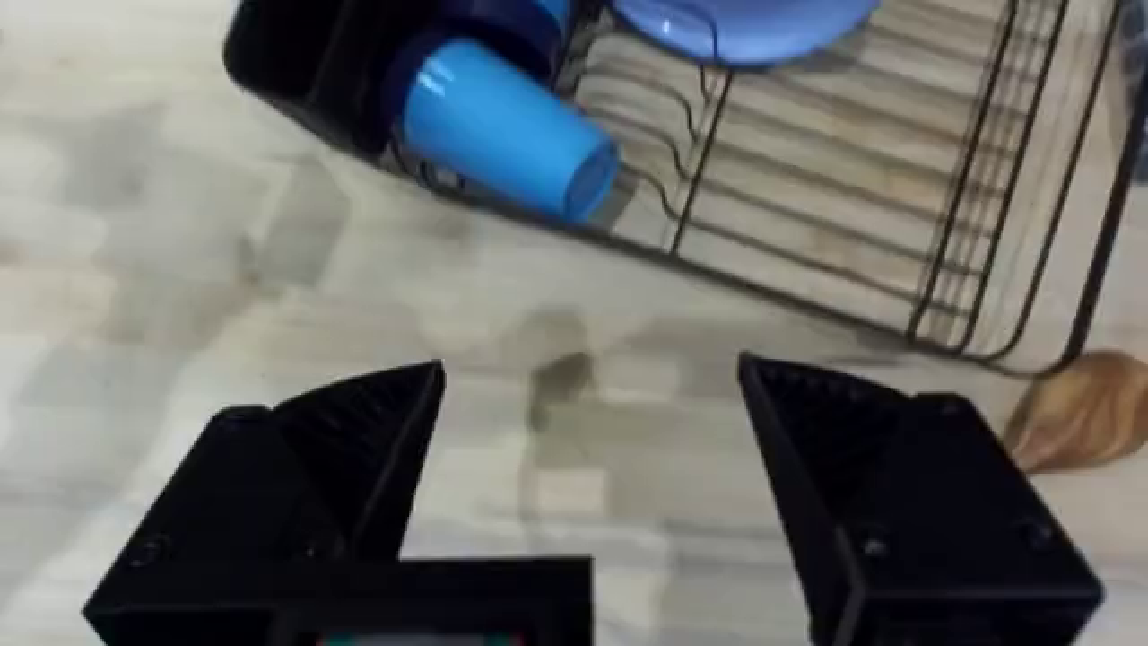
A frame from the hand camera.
What's the span of the cup at 485,122 along its longest direction?
1. 5 in
2. 3 in
Answer: 1.
Let me know whether the cup at 485,122 exceeds 0.99 in in width.
1. No
2. Yes
Answer: 2.
